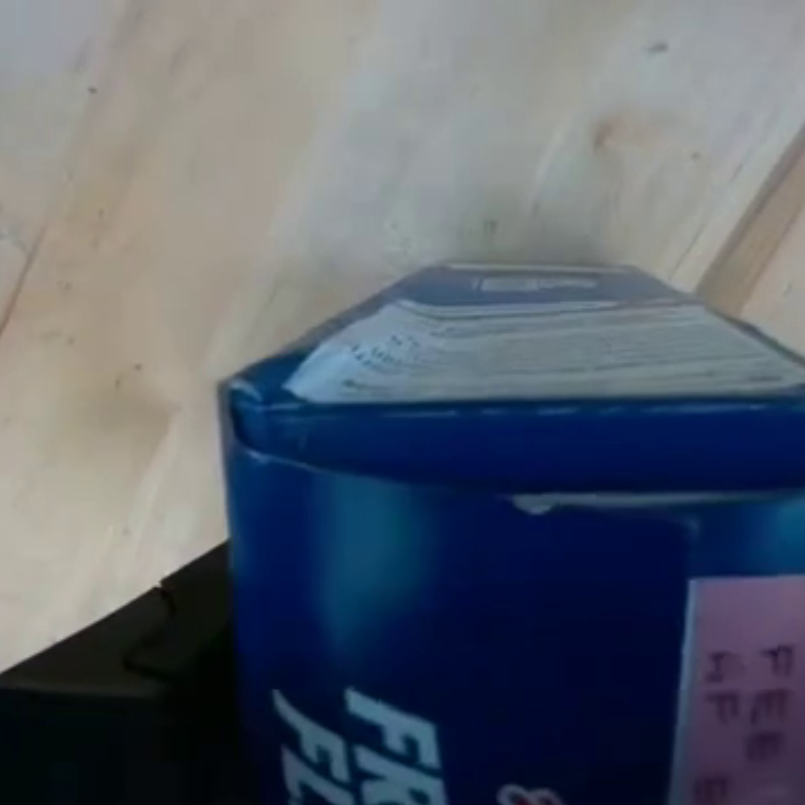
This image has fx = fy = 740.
fingertips to the blue cereal box at (554,522) under 10 cm? Return a boolean. true
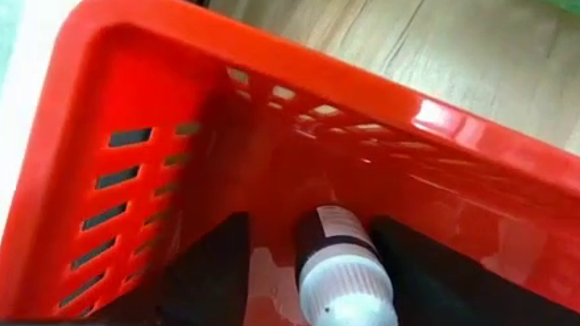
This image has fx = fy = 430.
fingertips to the white cap at (344,292) under 2 cm? Return a boolean. false
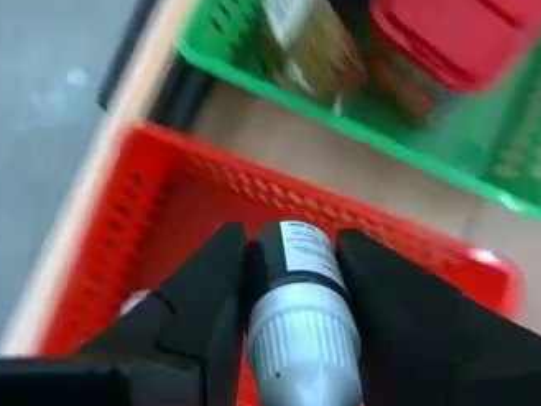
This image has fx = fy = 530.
fingertips to the green basket at (535,115) under 40 cm? Return a boolean. true
